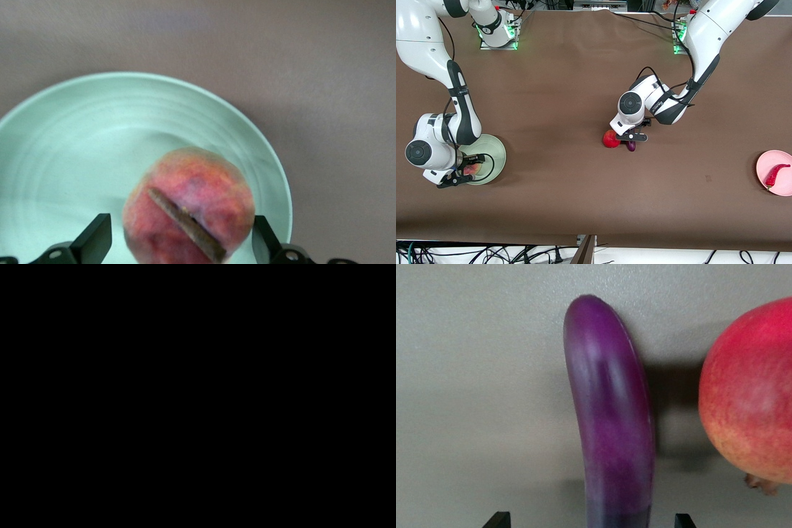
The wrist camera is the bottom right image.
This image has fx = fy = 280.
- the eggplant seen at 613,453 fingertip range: 50 millimeters
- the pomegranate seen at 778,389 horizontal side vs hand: Right
